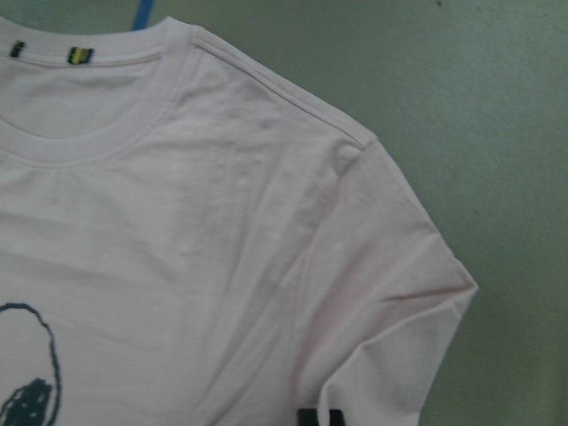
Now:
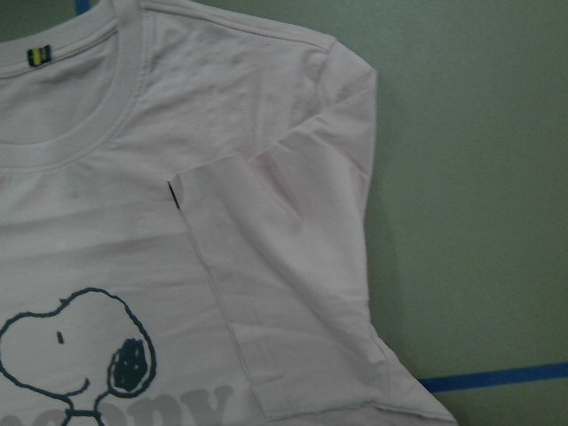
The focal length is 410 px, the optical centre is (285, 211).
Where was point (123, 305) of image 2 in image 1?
[50, 339]
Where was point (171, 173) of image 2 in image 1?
[155, 217]
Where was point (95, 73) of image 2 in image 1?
[124, 90]
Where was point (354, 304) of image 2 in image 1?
out of view
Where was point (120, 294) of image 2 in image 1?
[52, 324]
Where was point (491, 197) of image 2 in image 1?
[498, 379]
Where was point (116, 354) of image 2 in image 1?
[19, 391]
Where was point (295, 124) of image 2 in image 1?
[302, 212]
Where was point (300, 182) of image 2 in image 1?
[284, 276]
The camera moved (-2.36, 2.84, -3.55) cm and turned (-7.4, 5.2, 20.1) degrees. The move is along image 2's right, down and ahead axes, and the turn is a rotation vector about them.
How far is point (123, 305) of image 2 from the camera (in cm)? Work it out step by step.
In image 1: (50, 339)
Lens distortion: small
Corrected for the turn = (50, 339) rotated by (7.4, -5.2, -20.1) degrees = (61, 368)
Parallax in y = 368 − 305 = 63 px
Pixels from centre = 368 − 211 = 157 px
Depth = (focal length × move down − pixels from centre × move ahead) ÷ parallax = (410 × 2.84 − 157 × (-3.55)) ÷ 63 = (1164.4 − (-557.35)) ÷ 63 = 1721.75 ÷ 63 = 27.3 cm
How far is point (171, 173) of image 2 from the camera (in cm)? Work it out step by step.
In image 1: (155, 217)
Lens distortion: small
Corrected for the turn = (155, 217) rotated by (7.4, -5.2, -20.1) degrees = (115, 217)
Parallax in x = 115 − 171 = -56 px
Pixels from centre = 115 − 285 = -170 px
Depth = (focal length × move right − pixels from centre × move ahead) ÷ parallax = (410 × (-2.36) − (-170) × (-3.55)) ÷ (-56) = (-967.6 − 603.5) ÷ (-56) = -1571.1 ÷ (-56) = 28.1 cm
